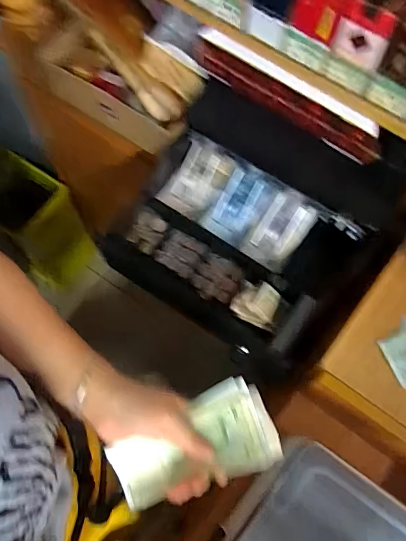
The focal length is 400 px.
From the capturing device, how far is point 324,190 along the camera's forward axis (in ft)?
2.183

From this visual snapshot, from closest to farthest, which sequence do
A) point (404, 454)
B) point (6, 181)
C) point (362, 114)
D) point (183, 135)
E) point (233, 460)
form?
point (233, 460) < point (404, 454) < point (362, 114) < point (183, 135) < point (6, 181)

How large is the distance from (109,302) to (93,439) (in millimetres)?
1195

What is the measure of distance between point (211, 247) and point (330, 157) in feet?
0.728

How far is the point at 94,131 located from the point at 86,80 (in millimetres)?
152

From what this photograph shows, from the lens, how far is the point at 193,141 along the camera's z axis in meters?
0.665

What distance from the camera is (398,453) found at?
1.558 feet

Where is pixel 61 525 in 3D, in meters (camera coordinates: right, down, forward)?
(-0.128, 0.231, 0.317)

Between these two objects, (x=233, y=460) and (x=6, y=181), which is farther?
(x=6, y=181)

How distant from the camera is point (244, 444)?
0.341m

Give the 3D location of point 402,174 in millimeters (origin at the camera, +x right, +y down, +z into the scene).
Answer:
(276, -124, 597)

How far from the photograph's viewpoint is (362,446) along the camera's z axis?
21.43 inches

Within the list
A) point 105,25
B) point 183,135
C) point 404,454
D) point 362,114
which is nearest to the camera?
point 404,454

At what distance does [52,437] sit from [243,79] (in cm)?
56.5

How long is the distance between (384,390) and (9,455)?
0.456m

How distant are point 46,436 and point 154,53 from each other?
63.8 cm

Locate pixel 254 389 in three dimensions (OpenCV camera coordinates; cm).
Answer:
(4.9, 11.5, 36.2)

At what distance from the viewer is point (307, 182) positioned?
67.9cm

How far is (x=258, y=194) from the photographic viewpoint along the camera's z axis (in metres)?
0.642

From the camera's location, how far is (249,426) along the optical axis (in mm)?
348

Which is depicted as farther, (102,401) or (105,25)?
(105,25)

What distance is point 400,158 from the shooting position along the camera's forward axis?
1.924 ft

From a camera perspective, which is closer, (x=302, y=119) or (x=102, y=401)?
(x=102, y=401)
